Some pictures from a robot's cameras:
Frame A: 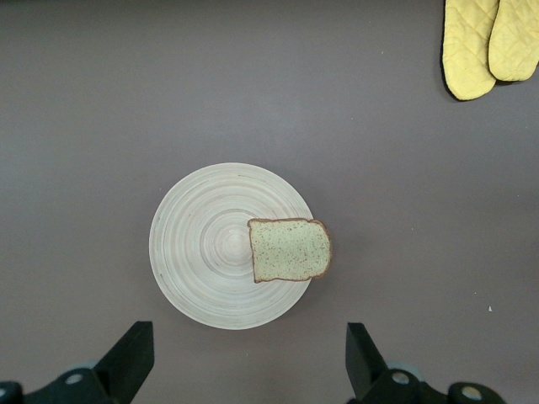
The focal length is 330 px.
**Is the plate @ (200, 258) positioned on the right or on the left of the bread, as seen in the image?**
left

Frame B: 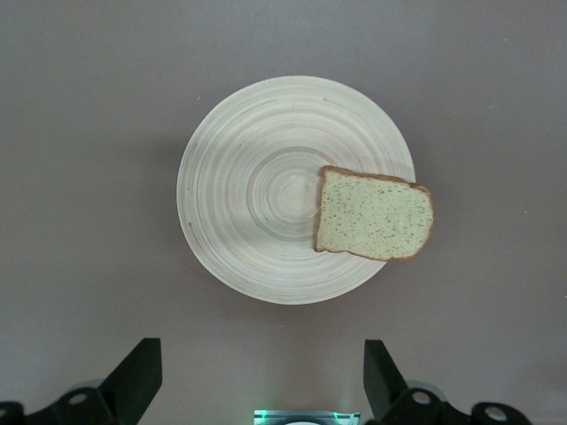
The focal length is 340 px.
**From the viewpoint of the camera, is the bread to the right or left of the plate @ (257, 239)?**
right

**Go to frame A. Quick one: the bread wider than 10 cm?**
yes

